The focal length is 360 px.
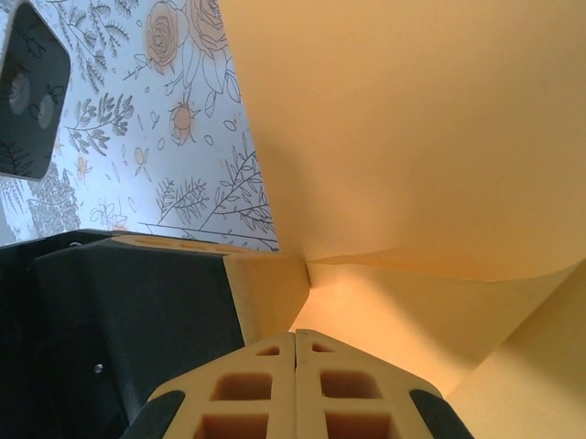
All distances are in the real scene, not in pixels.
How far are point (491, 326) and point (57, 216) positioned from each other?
1.158 feet

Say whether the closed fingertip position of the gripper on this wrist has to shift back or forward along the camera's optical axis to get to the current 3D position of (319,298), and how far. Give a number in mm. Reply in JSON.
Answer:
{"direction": "forward", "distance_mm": 34}

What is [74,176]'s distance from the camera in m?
0.272

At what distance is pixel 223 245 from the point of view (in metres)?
0.140

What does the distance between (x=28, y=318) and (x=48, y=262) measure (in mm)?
14

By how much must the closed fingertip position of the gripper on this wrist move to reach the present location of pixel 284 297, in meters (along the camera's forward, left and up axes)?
(0.020, 0.004, 0.009)

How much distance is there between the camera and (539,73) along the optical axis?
0.246 feet

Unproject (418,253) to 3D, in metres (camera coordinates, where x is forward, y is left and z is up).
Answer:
(0.098, -0.034, -0.010)

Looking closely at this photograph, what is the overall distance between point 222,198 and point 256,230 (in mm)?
23

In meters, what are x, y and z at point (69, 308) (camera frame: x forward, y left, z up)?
(0.091, 0.057, -0.023)

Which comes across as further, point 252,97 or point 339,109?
point 252,97

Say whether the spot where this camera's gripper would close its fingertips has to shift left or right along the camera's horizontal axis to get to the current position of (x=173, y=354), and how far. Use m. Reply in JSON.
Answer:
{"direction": "left", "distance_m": 0.032}

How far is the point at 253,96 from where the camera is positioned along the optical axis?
13.1cm

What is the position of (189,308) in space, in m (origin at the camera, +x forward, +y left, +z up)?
(0.095, 0.027, -0.024)

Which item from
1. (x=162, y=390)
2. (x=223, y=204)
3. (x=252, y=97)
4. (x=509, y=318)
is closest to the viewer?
(x=162, y=390)

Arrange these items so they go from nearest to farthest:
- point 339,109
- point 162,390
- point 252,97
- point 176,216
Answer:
point 162,390
point 339,109
point 252,97
point 176,216

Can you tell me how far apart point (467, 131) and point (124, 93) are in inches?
6.96

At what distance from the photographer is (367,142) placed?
10.5 cm

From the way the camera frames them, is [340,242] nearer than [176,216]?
Yes

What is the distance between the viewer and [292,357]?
0.077 m

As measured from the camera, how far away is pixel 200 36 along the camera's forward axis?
14.4cm

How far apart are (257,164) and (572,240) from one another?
0.098m

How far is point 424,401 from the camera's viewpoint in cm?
6.0

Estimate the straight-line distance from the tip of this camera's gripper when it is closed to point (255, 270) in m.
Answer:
0.024

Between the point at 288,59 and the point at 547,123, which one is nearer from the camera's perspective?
the point at 547,123

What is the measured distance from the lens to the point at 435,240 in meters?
0.094
